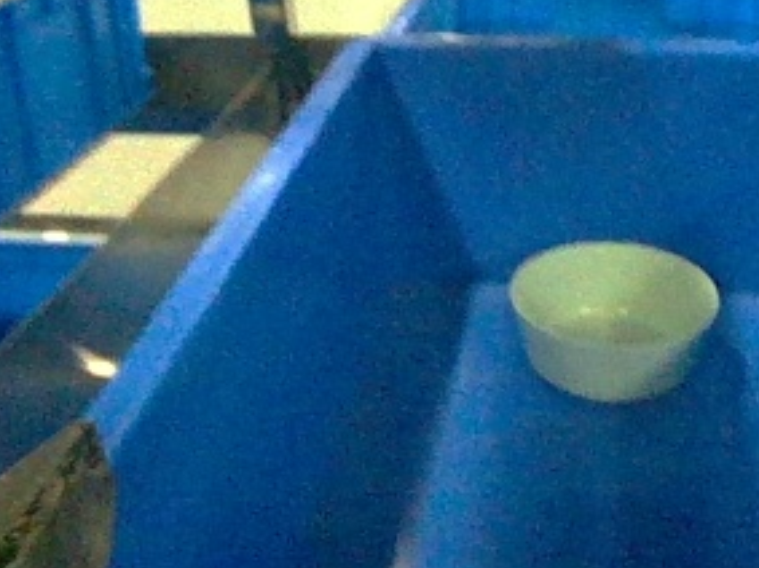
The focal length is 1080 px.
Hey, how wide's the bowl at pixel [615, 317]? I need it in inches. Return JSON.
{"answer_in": 4.4}
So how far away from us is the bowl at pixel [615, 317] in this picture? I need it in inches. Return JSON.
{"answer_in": 26.4}
